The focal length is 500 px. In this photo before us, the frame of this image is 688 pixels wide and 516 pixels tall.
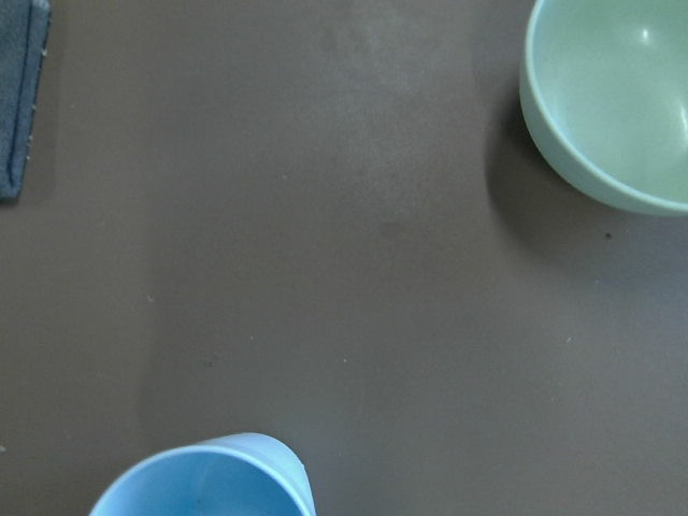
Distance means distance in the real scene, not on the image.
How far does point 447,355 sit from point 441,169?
9.6 centimetres

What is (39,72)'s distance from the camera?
0.272m

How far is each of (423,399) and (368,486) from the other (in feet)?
0.156

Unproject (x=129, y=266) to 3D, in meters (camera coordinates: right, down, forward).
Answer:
(-0.110, 0.005, 0.253)

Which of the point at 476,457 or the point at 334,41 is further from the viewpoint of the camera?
the point at 334,41

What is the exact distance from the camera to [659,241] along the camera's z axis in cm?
25.4

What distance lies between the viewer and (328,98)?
269 millimetres

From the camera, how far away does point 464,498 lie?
0.232 m

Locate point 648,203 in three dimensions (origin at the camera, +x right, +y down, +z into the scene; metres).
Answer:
(0.123, -0.021, 0.201)

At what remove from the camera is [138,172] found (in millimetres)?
262

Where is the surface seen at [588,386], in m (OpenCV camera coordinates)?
(0.118, 0.063, 0.241)

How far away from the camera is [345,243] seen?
0.254 metres

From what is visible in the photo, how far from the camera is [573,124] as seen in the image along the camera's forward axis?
25.5cm

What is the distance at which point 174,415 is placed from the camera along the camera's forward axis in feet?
0.784

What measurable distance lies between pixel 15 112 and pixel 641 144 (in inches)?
12.81

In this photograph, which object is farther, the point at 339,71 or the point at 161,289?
the point at 339,71

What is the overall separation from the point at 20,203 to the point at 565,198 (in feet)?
0.931

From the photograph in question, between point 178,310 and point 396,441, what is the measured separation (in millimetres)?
124

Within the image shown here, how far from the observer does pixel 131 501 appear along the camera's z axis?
172 millimetres

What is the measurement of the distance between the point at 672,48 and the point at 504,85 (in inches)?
3.30

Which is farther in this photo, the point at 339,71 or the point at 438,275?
the point at 339,71
